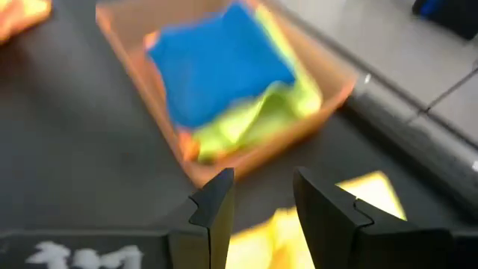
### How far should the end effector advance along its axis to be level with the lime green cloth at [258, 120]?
About 13.8 cm, forward only.

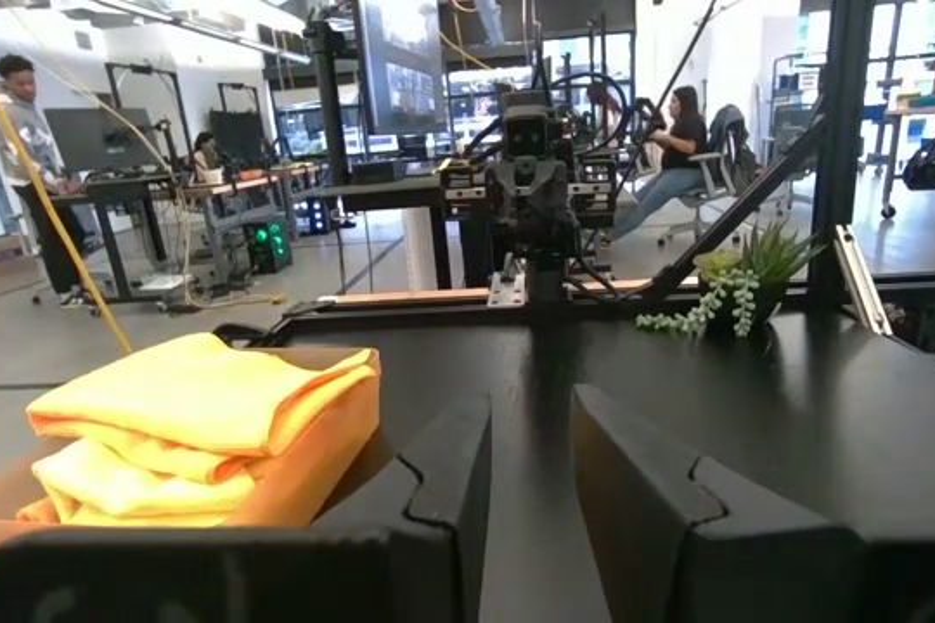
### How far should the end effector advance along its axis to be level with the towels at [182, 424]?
About 20.1 cm, forward only.

